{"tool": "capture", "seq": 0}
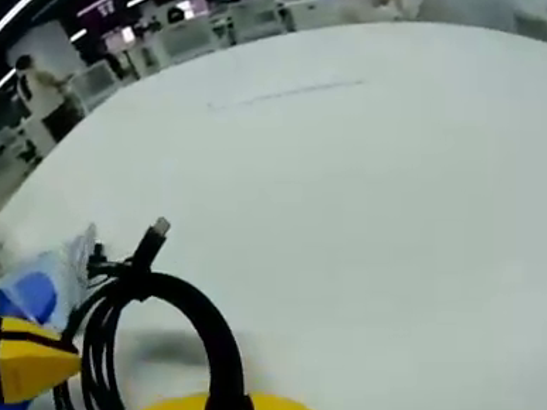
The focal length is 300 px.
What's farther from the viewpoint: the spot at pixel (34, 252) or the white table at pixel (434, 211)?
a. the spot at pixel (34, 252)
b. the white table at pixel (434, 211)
a. the spot at pixel (34, 252)
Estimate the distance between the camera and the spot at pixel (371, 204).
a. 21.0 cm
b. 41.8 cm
a. 21.0 cm
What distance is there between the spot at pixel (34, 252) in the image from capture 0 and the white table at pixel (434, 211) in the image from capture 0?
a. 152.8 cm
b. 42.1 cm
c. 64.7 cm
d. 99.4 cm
b. 42.1 cm
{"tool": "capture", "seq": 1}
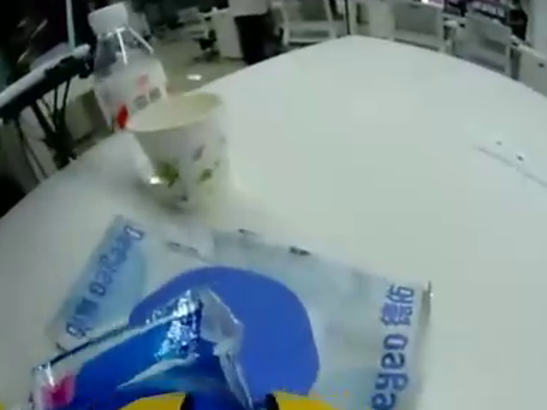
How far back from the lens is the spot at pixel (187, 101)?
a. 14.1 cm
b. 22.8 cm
b. 22.8 cm
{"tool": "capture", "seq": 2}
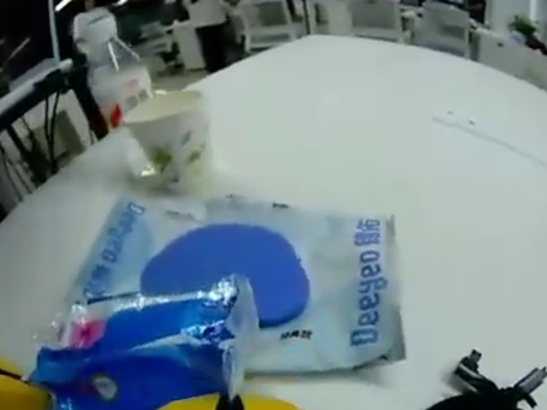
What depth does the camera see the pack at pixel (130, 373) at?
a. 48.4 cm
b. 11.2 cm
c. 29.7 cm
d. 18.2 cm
b. 11.2 cm
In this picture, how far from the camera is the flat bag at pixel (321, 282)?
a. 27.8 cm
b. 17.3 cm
b. 17.3 cm
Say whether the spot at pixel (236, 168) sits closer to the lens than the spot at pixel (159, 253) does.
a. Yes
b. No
b. No
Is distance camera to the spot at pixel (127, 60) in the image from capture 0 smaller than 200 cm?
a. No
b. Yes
a. No
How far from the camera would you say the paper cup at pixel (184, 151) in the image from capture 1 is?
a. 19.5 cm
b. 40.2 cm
a. 19.5 cm
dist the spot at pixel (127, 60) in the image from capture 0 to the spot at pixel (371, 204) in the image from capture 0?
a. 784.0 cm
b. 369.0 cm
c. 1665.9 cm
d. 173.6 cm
b. 369.0 cm
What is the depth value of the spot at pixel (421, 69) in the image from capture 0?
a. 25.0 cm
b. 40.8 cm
b. 40.8 cm
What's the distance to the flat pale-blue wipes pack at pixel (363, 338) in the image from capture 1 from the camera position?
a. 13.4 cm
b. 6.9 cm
a. 13.4 cm
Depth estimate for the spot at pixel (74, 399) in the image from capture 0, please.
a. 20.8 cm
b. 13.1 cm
b. 13.1 cm
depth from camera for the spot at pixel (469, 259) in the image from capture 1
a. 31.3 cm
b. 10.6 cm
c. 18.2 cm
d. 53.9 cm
c. 18.2 cm
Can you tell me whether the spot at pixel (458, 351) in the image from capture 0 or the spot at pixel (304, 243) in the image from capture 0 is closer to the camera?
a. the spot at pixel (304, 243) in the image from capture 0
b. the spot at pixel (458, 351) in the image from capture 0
b. the spot at pixel (458, 351) in the image from capture 0
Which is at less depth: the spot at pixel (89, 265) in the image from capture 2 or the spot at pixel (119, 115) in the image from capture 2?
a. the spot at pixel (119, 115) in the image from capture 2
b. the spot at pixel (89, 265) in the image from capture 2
b. the spot at pixel (89, 265) in the image from capture 2
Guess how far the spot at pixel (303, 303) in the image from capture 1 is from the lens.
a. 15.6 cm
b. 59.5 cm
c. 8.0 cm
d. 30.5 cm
a. 15.6 cm
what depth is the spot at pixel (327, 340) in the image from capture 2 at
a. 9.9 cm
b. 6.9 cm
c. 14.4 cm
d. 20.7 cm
c. 14.4 cm
